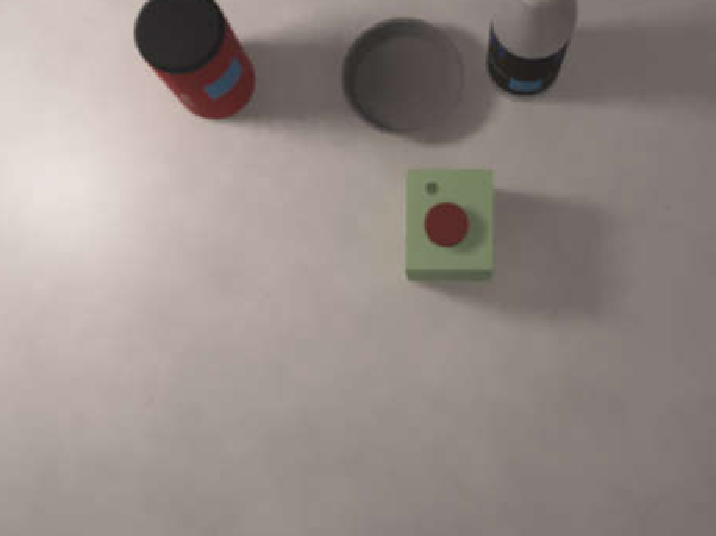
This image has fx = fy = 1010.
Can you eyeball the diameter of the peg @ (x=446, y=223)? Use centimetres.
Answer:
Approx. 3.3 cm.
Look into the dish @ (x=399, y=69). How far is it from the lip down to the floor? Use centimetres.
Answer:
Approx. 1.6 cm.
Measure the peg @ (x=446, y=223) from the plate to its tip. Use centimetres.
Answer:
Approx. 0.8 cm.
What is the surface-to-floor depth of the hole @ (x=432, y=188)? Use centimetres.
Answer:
Approx. 0.6 cm.
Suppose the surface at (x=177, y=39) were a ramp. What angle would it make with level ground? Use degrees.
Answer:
Approx. 0°.
